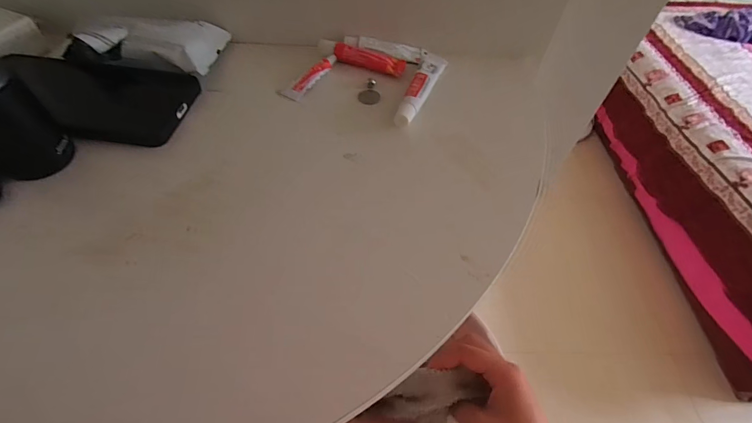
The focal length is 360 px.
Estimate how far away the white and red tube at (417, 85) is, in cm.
30.9
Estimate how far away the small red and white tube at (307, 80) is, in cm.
31.4
